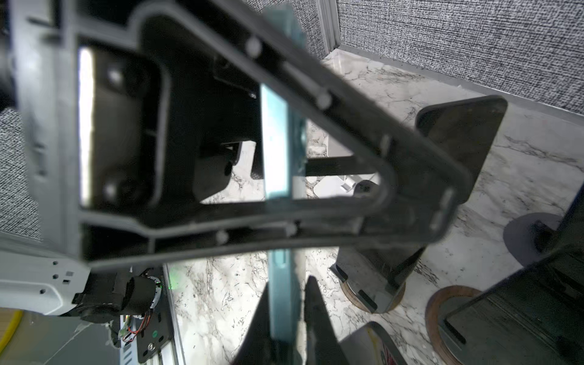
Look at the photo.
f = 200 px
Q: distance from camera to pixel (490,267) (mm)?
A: 266 mm
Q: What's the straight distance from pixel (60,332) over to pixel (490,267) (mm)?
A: 838 mm
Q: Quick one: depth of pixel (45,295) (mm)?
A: 265 mm
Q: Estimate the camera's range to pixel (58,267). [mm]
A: 279 mm
